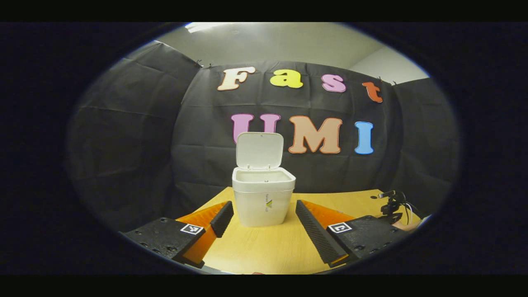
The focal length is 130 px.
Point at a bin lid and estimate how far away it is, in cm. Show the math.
Position in the image: (259, 144)
Edges: (236, 150), (282, 150)
Size in the image = 282 − 236 = 46 px
Physical size ≈ 19.1 cm
Distance from the camera = focal length × physical size ÷ size in the image = 130 × 19.1 ÷ 46 = 54.0 cm
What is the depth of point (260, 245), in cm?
32.6
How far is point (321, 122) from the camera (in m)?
0.73
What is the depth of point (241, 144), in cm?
50.0
